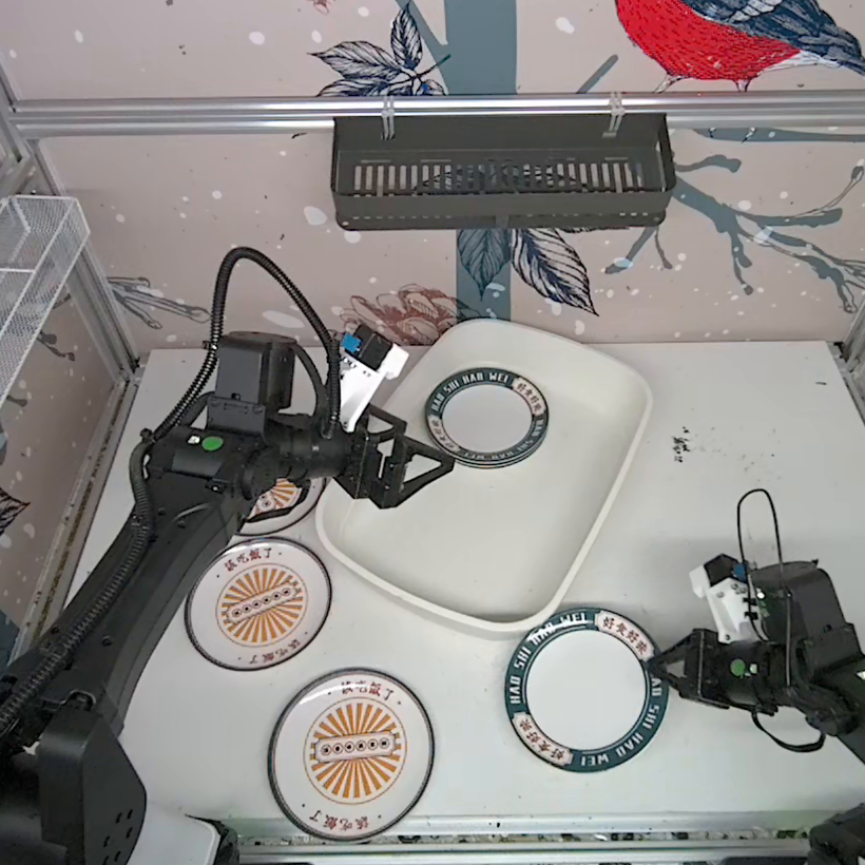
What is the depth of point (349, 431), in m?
0.70
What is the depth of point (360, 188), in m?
0.95
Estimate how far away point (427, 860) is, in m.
0.78
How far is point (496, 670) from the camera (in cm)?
90.0
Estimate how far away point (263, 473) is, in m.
0.60
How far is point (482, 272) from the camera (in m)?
1.17
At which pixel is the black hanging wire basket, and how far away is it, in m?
(433, 178), 1.070 m
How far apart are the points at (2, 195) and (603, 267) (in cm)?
80.7
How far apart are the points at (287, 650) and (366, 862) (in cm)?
24.3
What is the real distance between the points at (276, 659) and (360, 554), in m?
0.17
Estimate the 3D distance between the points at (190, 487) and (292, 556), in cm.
46.3
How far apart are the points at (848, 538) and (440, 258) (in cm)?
68.6
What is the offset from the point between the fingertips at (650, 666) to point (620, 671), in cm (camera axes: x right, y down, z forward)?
-3.0, 0.8, 0.8
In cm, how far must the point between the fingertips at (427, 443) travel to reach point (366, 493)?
10.5
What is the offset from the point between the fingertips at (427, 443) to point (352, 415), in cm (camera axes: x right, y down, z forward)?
-6.5, -2.8, -8.2
